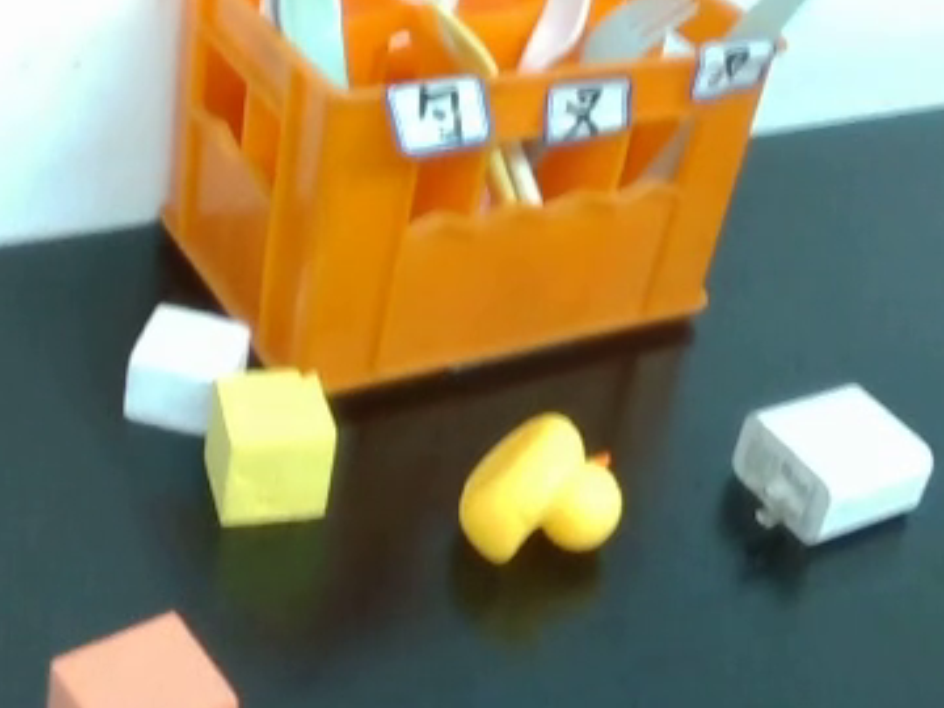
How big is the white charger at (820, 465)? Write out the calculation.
True size: about 6.4 cm
Edge pixels: (751, 489), (915, 433)
Apparent size = sqrt((915 - 751)^2 + (489 - 433)^2) = 173 px
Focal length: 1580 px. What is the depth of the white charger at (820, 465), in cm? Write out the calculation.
Depth = focal length * true size / apparent size = 1580 * 6.4 / 173 = 58.5 cm
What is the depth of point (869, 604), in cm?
54.6
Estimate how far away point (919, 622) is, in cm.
54.2
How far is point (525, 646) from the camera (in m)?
0.502
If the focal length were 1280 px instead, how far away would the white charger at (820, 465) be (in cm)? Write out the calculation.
Depth = focal length * true size / apparent size = 1280 * 6.4 / 173 = 47.4 cm
